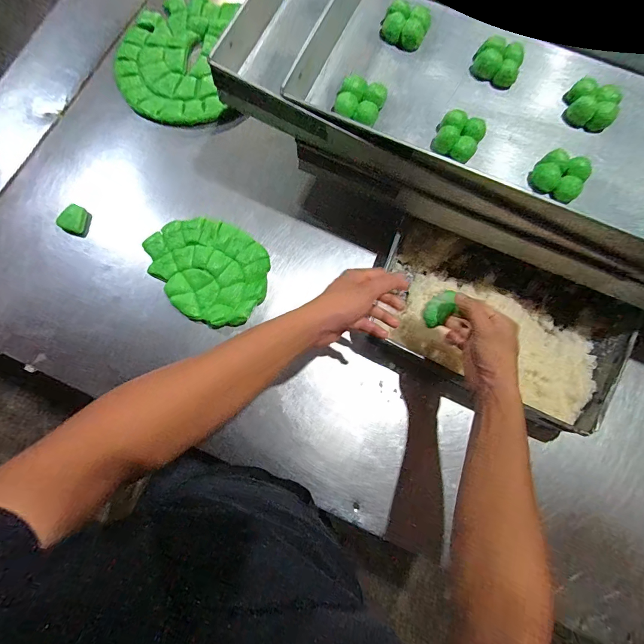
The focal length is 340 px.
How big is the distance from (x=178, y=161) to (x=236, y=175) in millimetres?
108

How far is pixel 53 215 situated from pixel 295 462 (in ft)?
1.947

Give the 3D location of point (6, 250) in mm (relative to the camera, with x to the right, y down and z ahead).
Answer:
(-544, -123, 581)

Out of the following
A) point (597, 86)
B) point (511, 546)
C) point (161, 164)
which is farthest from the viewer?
point (161, 164)

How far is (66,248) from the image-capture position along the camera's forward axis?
57.3cm

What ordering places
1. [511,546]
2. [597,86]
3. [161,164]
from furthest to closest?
[161,164], [597,86], [511,546]

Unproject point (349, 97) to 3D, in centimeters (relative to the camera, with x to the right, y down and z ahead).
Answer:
(3.9, -32.0, 48.0)

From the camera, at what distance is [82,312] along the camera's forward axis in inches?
21.67

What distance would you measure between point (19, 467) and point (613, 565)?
2.386 ft

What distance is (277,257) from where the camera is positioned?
58.6 centimetres

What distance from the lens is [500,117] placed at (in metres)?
0.516

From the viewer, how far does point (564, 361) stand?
0.548m

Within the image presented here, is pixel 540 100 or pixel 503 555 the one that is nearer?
pixel 503 555

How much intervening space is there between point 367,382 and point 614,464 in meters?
0.394

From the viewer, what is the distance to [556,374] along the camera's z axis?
539 mm

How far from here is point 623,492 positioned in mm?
510

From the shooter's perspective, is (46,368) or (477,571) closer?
(477,571)

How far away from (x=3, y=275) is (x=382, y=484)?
28.06 inches

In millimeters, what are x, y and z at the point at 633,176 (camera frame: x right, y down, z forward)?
(468, -219, 506)

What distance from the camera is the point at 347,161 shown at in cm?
54.2

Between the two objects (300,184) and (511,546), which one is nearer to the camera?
(511,546)

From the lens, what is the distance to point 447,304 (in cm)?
44.4

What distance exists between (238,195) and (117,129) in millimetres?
266
